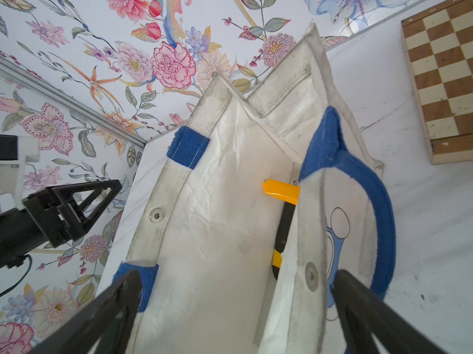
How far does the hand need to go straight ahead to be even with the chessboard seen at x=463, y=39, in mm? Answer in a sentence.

Along the tool axis, the chessboard seen at x=463, y=39 sits beyond the tool tip by 253 mm.

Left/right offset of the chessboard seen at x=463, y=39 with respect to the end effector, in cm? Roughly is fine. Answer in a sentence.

Relative to the jaws, the side-to-side position of the chessboard seen at x=463, y=39 is 31 cm to the right.

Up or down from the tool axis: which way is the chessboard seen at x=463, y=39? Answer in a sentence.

To aim directly at the chessboard seen at x=463, y=39, the end effector must shift, in its own frame, up.

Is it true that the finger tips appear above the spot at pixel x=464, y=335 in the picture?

Yes.

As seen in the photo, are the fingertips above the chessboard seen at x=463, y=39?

No.

